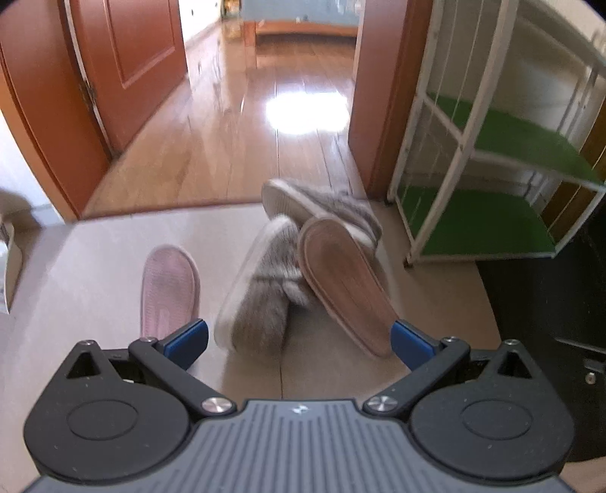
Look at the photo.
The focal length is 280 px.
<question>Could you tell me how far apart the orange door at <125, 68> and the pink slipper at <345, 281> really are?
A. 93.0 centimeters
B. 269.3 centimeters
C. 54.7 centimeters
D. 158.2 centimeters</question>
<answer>A.</answer>
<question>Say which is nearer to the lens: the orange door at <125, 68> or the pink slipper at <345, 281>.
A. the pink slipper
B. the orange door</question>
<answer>A.</answer>
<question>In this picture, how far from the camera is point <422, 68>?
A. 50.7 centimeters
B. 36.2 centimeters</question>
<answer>B.</answer>
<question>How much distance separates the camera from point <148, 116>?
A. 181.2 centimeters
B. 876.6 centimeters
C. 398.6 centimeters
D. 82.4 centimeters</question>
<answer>D.</answer>
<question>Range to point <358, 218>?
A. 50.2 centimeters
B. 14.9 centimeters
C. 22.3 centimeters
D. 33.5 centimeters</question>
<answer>A.</answer>
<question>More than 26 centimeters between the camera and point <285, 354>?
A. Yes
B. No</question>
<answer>A.</answer>
